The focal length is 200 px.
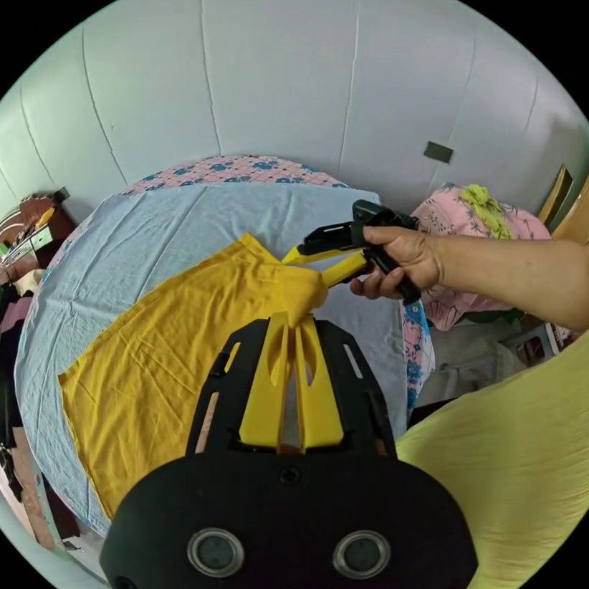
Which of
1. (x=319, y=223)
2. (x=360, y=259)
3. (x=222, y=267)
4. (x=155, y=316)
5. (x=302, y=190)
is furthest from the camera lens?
(x=302, y=190)

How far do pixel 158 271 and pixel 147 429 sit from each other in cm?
34.5

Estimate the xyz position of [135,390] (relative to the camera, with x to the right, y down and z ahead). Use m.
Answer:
(-0.286, 0.164, 0.266)

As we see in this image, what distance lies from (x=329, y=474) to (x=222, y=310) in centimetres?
35.1

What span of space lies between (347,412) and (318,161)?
3.573 ft

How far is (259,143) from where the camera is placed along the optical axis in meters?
0.796

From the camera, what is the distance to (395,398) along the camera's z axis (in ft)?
0.936

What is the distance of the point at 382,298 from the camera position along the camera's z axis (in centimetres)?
39.2

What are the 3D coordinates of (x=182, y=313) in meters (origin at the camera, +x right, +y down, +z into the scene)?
(-0.217, 0.032, 0.355)

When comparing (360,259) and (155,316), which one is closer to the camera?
(360,259)

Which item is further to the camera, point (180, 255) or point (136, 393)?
point (180, 255)

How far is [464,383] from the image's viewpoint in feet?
3.316

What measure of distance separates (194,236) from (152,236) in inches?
5.81

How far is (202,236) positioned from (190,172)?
1.619ft

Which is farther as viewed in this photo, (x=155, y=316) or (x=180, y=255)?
(x=180, y=255)

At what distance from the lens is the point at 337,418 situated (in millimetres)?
63

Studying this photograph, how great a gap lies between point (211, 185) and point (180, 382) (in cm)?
64.2

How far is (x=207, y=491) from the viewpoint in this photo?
33mm

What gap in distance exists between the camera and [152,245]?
1.544ft

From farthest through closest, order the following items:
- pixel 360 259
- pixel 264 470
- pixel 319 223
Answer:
pixel 319 223 → pixel 360 259 → pixel 264 470

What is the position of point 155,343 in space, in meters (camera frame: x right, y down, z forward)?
(-0.263, 0.086, 0.319)

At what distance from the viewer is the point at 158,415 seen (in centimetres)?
25.0

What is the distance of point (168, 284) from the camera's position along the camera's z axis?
0.386 meters
